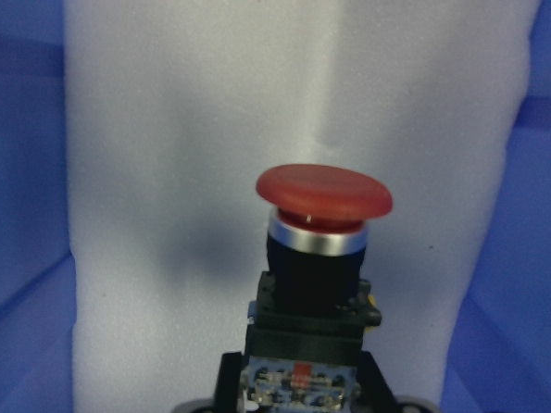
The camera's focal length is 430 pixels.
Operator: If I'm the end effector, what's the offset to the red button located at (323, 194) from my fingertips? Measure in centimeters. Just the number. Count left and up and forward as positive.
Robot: [-0.6, 7.0, -2.3]
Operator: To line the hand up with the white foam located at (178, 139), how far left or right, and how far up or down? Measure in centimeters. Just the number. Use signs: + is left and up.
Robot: [4.8, 9.1]
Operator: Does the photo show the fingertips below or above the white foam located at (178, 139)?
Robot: below
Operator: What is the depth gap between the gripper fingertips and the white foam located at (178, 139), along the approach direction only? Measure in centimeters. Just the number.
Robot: 2.6
